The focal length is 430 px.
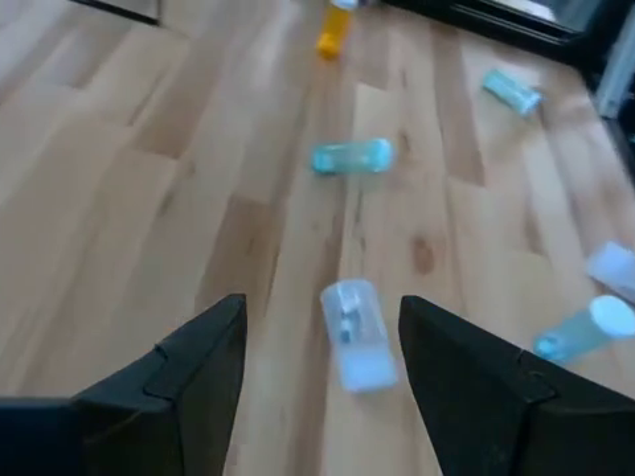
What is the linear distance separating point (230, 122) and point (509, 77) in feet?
1.11

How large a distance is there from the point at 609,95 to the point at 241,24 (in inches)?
18.23

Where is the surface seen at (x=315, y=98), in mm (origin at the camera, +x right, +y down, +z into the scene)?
(-3, -133, 409)

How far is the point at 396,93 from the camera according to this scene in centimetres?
45.4

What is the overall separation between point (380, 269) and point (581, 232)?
0.22 meters

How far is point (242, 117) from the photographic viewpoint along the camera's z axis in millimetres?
366

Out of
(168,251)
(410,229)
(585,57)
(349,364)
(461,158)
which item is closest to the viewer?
(349,364)

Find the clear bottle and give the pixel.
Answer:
(353, 336)

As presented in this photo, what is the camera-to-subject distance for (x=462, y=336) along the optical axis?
0.272 ft

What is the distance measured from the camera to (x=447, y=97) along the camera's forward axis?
479 millimetres

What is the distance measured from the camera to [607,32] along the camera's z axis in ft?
1.90

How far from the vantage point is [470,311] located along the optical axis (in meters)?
0.32

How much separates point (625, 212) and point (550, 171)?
3.25 inches

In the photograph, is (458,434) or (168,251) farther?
(168,251)

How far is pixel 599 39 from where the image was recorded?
0.58 m

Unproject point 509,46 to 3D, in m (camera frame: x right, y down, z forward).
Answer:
(0.263, -0.262, 0.601)

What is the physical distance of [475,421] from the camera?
0.07 metres

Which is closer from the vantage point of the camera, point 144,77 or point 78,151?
point 78,151
